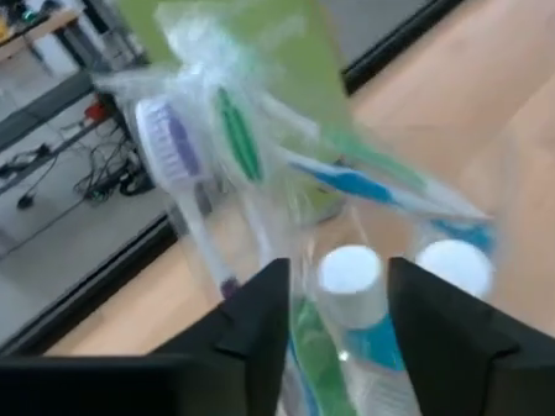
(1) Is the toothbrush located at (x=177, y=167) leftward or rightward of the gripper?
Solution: Left
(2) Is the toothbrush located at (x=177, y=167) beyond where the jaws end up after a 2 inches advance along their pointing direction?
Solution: No
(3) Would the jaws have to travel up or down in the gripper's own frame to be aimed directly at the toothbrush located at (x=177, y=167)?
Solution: Up
